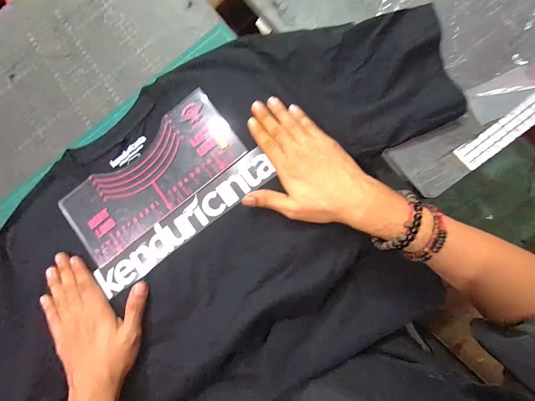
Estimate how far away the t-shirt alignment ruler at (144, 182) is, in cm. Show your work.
Opposite edges: (77, 235), (223, 118)
True span ≈ 26.0 cm
Span in the image = √((223 − 77)² + (235 − 118)²) = 187 px
Focal length ≈ 240 px
Distance from the camera = focal length × true span ÷ span in the image = 240 × 26.0 ÷ 187 = 33.4 cm
